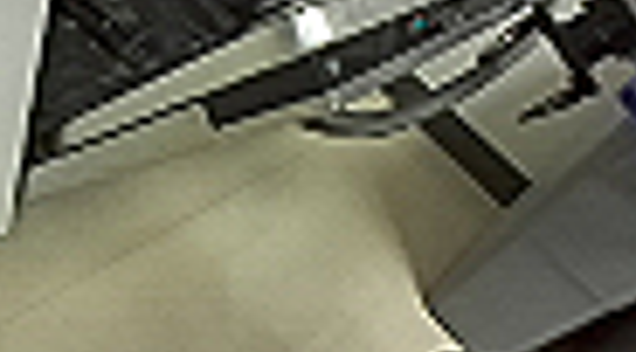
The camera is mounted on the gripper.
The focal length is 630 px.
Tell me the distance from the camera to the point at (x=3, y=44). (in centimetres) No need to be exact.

That's 66 cm.

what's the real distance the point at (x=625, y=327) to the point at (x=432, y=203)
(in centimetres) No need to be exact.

It comes to 60 cm.

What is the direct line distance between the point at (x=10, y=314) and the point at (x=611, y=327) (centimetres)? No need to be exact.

Just about 102 cm.

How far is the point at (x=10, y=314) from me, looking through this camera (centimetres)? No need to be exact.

About 101 cm from the camera.

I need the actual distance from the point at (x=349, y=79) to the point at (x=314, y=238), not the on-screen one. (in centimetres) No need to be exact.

Close to 87 cm.

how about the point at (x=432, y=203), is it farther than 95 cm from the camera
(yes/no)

Yes

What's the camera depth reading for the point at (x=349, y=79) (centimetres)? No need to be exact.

Maybe 56 cm.

